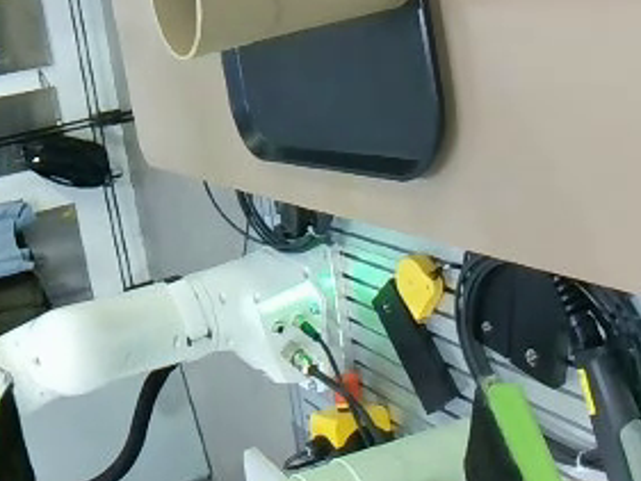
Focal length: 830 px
- distance camera pixel <455, 333>
[metres]
- Approximately 0.859m.
- What's the camera depth reading for pixel <484, 167>, in metres?
- Approximately 0.516m.
- What's the z-distance of pixel <42, 160> from the camera, in metres?
- Approximately 4.002m.
- How much further from the lens than pixel <176, 44> is pixel <94, 71>, in metres?
- Approximately 3.795m.
- Can you tell if pixel <281, 393> is more than 2m away from the camera? Answer yes or no.
- Yes.
